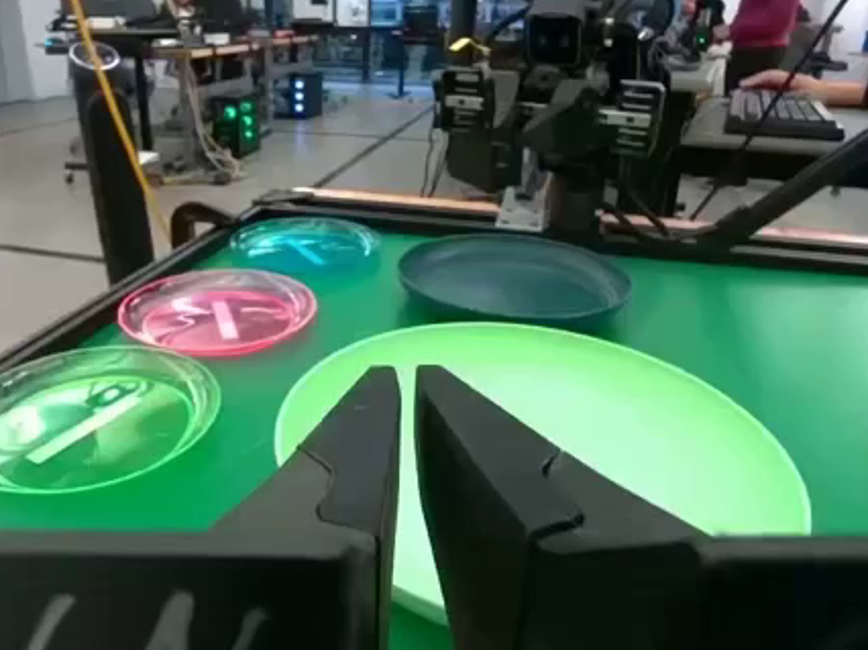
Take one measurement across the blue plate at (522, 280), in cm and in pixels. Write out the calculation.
Actual span: about 19.5 cm
Edges: (399, 269), (631, 290)
Span in pixels = sqrt((631 - 399)^2 + (290 - 269)^2) = 233 px
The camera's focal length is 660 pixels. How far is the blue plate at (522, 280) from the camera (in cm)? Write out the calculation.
Distance = focal length * actual span / span in pixels = 660 * 19.5 / 233 = 55.2 cm
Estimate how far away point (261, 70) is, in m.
5.345
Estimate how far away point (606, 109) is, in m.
0.533
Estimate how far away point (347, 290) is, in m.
0.594
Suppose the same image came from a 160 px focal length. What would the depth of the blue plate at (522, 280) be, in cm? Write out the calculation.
Distance = focal length * actual span / span in pixels = 160 * 19.5 / 233 = 13.4 cm
